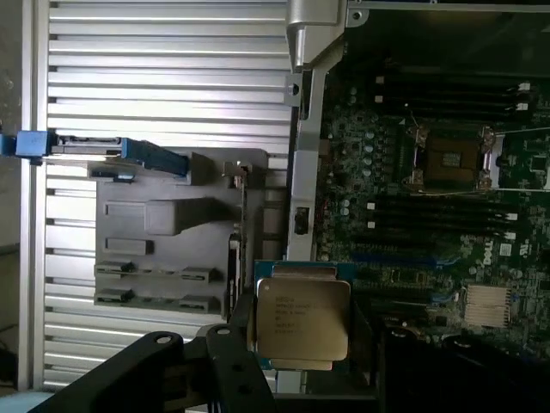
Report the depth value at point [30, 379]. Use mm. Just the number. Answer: 467
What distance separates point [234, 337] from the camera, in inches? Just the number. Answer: 4.0
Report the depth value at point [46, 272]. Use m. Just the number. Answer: 0.453
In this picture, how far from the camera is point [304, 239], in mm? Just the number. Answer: 243
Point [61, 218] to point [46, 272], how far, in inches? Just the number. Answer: 3.0
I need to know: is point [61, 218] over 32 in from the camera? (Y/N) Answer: N
